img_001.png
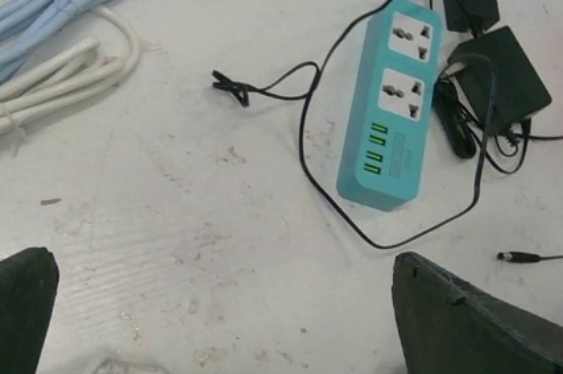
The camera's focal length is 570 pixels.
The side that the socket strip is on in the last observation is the right.
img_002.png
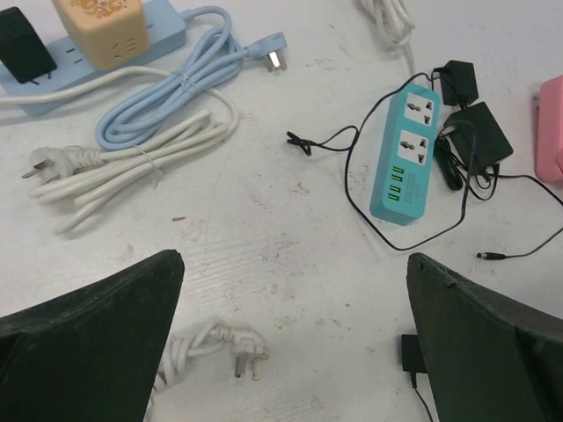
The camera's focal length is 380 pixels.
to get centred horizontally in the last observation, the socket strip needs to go left.
